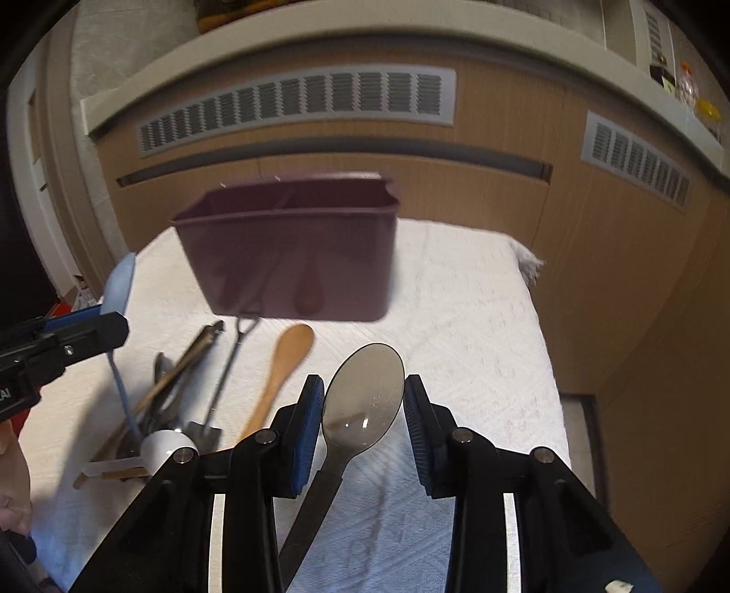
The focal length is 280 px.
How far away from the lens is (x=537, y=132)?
0.264 metres

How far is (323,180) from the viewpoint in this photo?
23.0cm

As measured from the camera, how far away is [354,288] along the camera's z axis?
218 millimetres

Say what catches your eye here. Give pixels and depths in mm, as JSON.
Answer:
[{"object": "white spoon", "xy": [164, 445], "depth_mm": 137}, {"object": "purple divided caddy", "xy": [292, 265], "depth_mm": 205}, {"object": "wooden spoon", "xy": [285, 365], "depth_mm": 205}, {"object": "cloth", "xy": [456, 319], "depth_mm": 245}, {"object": "smoky grey translucent spoon", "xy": [365, 397], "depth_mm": 112}]

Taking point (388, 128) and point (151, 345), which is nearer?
point (151, 345)

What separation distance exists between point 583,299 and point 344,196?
470 millimetres

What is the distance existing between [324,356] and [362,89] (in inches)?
12.98

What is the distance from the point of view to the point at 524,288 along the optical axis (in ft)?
0.907

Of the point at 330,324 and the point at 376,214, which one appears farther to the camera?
the point at 330,324

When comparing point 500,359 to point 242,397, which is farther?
point 500,359

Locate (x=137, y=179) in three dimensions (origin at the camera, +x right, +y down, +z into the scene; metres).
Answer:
(-0.511, -0.294, 0.429)

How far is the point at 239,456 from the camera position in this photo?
66mm

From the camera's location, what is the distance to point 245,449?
0.069 meters

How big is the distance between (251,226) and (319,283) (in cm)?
6.8

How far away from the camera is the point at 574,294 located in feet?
1.342

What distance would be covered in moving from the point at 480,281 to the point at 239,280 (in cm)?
24.0

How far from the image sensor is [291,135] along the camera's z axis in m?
0.340

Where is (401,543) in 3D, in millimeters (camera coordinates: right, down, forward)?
(21, 131, 116)
